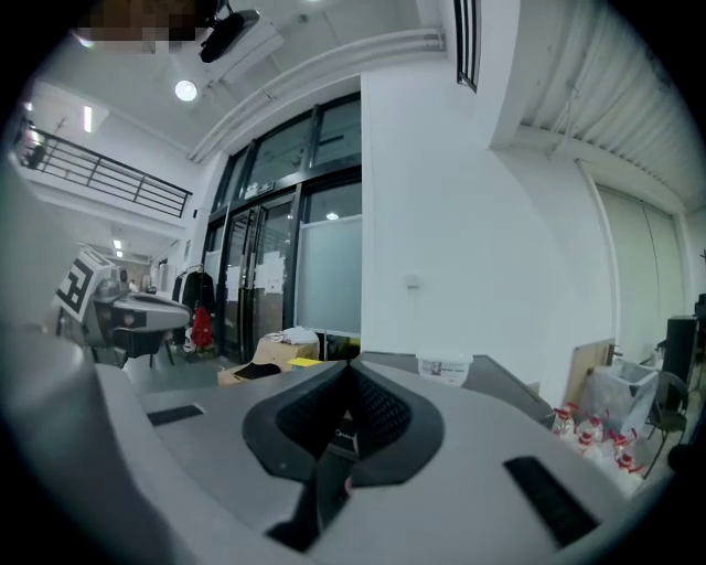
Q: Hey, which is nearer the camera, the point at (382,193) or the point at (235,340)? Reply in plain English.
A: Comparing the point at (382,193) and the point at (235,340), the smaller distance from the camera belongs to the point at (382,193).
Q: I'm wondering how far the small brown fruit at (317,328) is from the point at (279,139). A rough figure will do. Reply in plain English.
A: I can't spot any small brown fruit.
Q: What is the true 3D distance from the point at (250,200) to the point at (256,311)? A rough figure will do. Reply in plain English.
A: The distance of the point at (250,200) from the point at (256,311) is about 1.8 meters.
